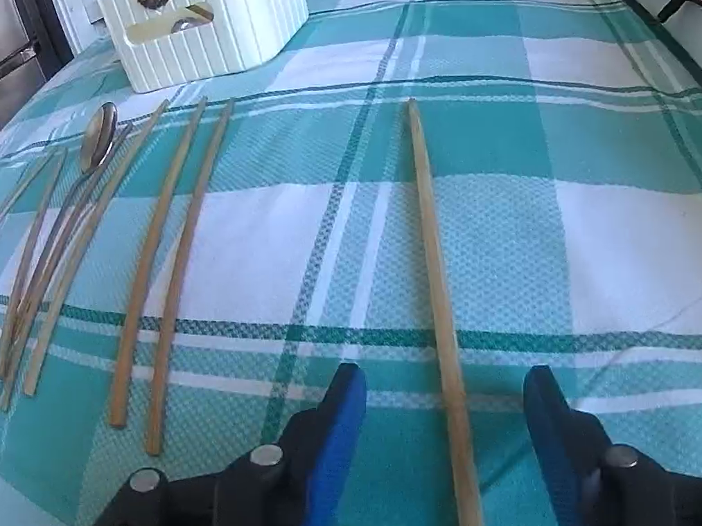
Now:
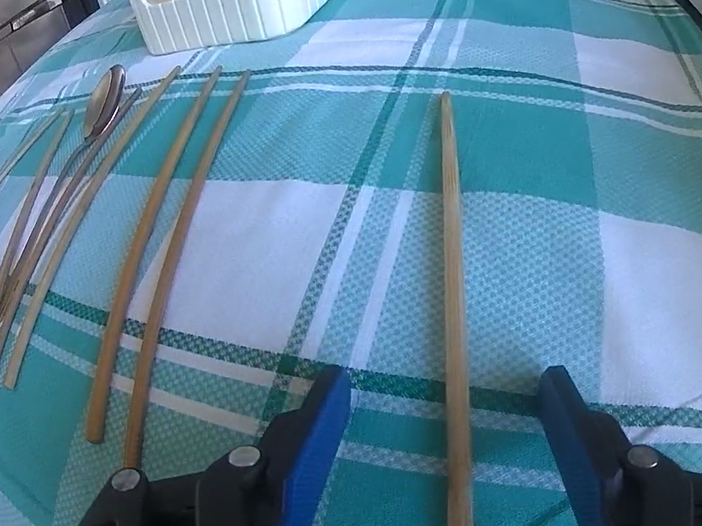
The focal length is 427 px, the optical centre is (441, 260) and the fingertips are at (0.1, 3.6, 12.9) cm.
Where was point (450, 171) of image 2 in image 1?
[421, 162]
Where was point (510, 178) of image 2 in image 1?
[474, 161]
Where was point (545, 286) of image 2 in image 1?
[513, 244]
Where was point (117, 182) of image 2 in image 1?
[120, 204]
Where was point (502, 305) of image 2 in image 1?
[477, 263]
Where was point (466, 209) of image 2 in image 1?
[438, 191]
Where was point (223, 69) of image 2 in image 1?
[208, 99]
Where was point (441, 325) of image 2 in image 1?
[425, 286]
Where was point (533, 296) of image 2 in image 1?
[504, 253]
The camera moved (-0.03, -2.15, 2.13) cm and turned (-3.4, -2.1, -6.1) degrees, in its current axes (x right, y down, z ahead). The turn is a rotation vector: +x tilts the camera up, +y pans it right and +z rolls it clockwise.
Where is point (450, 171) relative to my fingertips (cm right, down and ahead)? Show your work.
Same point in image 1: (421, 162)
Lens distortion: small
With the camera's turn undone = (421, 162) rotated by (3.4, 2.1, 6.1) degrees = (448, 134)
Disparity in y = 134 − 171 = -37 px
Pixels from centre = 134 − 260 = -126 px
Depth = (focal length × move down − pixels from centre × move ahead) / disparity = (427 × (-2.15) − (-126) × 2.13) / (-37) = (-918.05 − (-268.38)) / (-37) = -649.67 / (-37) = 17.6 cm
Right of the camera = (x − centre x) × depth / focal length = (450 − 441) × 17.6 / 427 = 0.4 cm
Down from the camera = (y − centre y) × depth / focal length = (171 − 260) × 17.6 / 427 = -3.7 cm
Offset = (right, down, depth) − fingertips = (0.4, -3.7, 17.6) − (0.1, 3.6, 12.9) = (0.3, -7.3, 4.7) cm
Is that point where the fingertips would close? no
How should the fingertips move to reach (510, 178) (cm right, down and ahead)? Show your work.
Same point in image 1: (474, 161)
Lens distortion: small
With the camera's turn undone = (474, 161) rotated by (3.4, 2.1, 6.1) degrees = (502, 139)
Disparity in y = 139 − 178 = -39 px
Pixels from centre = 139 − 260 = -121 px
Depth = (focal length × move down − pixels from centre × move ahead) / disparity = (427 × (-2.15) − (-121) × 2.13) / (-39) = (-918.05 − (-257.73)) / (-39) = -660.32 / (-39) = 16.9 cm
Right of the camera = (x − centre x) × depth / focal length = (510 − 441) × 16.9 / 427 = 2.7 cm
Down from the camera = (y − centre y) × depth / focal length = (178 − 260) × 16.9 / 427 = -3.2 cm
Offset = (right, down, depth) − fingertips = (2.7, -3.2, 16.9) − (0.1, 3.6, 12.9) = (2.6, -6.8, 4.0) cm
Is that point where the fingertips would close? no
